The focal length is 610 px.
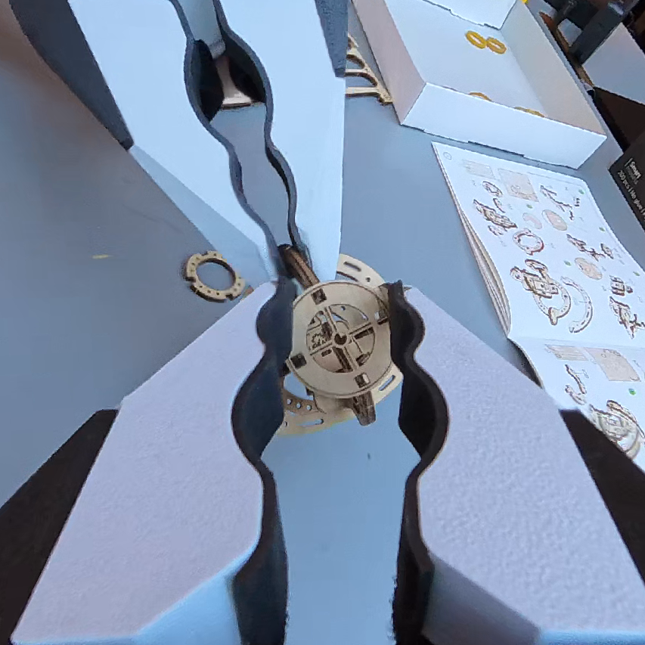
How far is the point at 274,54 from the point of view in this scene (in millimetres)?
168

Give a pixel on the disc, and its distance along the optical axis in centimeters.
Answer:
[339, 347], 15.3 centimeters

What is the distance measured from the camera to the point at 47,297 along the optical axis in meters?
0.232

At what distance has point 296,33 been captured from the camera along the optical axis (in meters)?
0.168

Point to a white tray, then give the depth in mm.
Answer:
(474,60), 507 mm

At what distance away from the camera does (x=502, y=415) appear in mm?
91

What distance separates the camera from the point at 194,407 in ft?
0.314

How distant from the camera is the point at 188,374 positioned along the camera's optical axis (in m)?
0.104

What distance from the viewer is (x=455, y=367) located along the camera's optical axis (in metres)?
0.102

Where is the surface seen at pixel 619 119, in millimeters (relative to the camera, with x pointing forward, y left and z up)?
(570, -286, 192)

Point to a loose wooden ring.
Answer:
(211, 275)

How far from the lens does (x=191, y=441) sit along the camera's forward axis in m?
0.089
